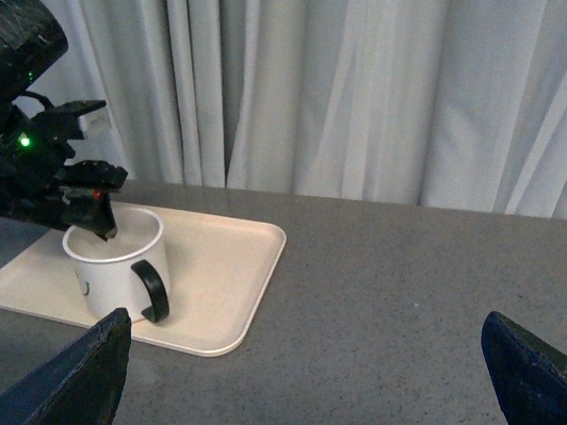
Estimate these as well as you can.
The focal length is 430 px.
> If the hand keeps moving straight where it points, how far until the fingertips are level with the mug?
around 23.0 centimetres
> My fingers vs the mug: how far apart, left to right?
left: 14.3 centimetres
